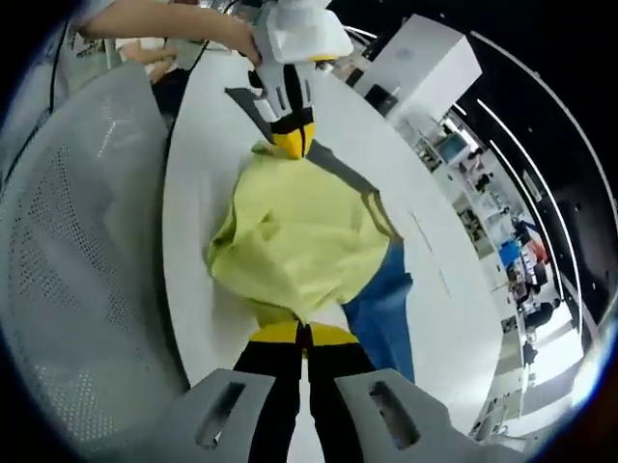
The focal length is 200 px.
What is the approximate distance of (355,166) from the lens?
1.628 ft

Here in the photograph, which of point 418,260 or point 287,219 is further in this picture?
point 418,260

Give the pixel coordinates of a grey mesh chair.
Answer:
(77, 242)

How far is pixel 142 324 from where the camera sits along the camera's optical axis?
0.139 m

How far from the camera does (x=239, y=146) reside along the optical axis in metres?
0.333

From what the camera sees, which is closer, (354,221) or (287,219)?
(287,219)

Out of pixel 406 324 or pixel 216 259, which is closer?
pixel 216 259

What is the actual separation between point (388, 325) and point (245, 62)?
1078mm

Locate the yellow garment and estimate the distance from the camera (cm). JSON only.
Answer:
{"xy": [290, 242], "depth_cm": 25.9}

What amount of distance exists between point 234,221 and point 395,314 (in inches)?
10.97

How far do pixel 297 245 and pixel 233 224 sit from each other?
8.8 centimetres

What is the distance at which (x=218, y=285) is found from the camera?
200 mm

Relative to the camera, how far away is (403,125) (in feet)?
8.304

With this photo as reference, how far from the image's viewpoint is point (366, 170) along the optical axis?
0.516 m

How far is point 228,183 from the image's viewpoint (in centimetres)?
27.7

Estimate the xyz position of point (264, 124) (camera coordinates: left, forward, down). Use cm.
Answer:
(8.9, 40.3, -23.9)

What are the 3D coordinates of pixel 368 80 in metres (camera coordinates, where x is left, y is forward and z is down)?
(-1.027, 2.503, -2.451)

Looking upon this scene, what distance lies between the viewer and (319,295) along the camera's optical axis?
9.51 inches

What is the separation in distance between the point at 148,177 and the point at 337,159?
393 mm
